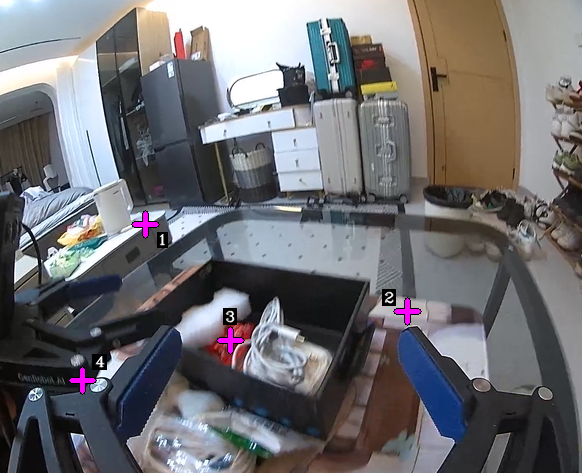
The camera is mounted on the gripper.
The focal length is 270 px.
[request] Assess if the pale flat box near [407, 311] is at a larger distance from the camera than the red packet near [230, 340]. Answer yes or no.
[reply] yes
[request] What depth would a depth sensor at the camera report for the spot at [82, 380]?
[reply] 77 mm
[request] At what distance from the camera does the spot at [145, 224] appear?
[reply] 1039 mm
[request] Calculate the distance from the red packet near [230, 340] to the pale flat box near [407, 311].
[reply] 194 mm
